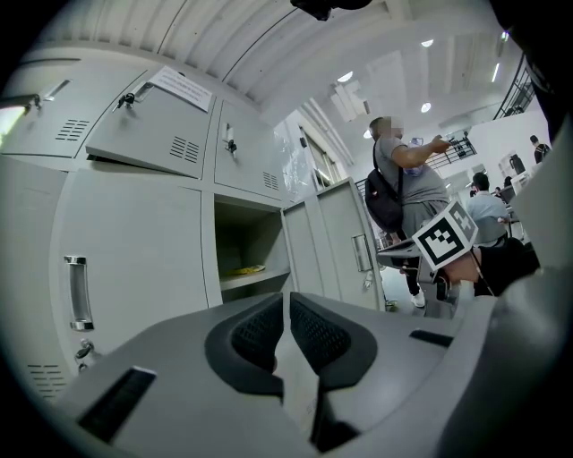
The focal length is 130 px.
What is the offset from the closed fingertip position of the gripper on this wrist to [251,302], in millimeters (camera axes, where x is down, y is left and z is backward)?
(-1, 32, 25)

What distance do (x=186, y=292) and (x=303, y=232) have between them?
14.01 inches

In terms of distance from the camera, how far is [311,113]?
366.0 cm

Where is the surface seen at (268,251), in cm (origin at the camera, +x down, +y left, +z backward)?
(11.1, 7.7, -58.9)

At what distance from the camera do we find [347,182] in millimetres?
387

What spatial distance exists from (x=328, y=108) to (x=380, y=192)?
5.096 meters

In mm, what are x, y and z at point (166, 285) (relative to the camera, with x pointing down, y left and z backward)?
(100, 201, -176)

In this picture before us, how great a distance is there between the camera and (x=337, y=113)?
4.044 meters

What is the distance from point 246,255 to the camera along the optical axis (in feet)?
2.253

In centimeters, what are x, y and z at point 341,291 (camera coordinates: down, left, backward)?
(18.9, -16.4, -36.0)

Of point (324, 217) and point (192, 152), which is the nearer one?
point (192, 152)

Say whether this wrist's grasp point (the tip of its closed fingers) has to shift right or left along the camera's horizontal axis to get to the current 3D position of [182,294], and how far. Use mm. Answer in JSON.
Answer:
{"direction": "left", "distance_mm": 190}

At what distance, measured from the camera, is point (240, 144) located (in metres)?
0.413

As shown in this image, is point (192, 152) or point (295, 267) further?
point (295, 267)

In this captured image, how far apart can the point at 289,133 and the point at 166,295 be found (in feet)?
8.540

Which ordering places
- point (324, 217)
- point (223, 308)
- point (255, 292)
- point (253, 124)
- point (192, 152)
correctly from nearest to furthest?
point (223, 308)
point (192, 152)
point (324, 217)
point (253, 124)
point (255, 292)

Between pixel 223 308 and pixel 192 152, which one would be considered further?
pixel 192 152

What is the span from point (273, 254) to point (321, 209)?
28.1 cm

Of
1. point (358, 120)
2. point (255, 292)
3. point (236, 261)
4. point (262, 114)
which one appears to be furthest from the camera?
point (358, 120)

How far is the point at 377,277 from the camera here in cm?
31.9

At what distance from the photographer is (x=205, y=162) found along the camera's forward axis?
0.980ft

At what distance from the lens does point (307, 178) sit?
3.039 feet

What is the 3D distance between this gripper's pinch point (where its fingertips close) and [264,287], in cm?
53.2

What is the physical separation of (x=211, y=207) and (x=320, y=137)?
5.481 meters

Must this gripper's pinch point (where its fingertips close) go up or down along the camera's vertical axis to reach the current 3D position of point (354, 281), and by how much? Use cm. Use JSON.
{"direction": "down", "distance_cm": 10.3}

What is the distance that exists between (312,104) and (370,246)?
5.123m

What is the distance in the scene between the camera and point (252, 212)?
18.13 inches
